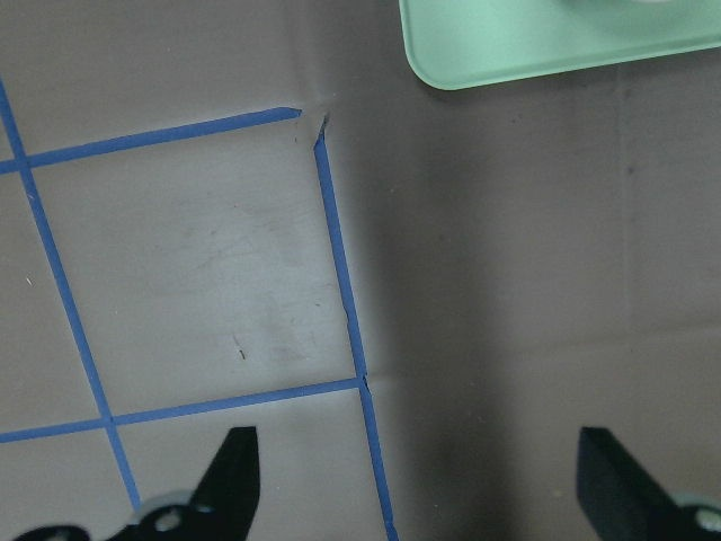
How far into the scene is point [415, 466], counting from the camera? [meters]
0.507 meters.

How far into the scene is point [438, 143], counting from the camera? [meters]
0.425 meters.

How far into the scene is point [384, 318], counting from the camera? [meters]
0.466 meters.

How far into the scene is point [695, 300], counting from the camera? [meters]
0.460 meters.

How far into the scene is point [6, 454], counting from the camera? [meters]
0.505 meters.

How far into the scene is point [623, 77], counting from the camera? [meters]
0.410 meters.

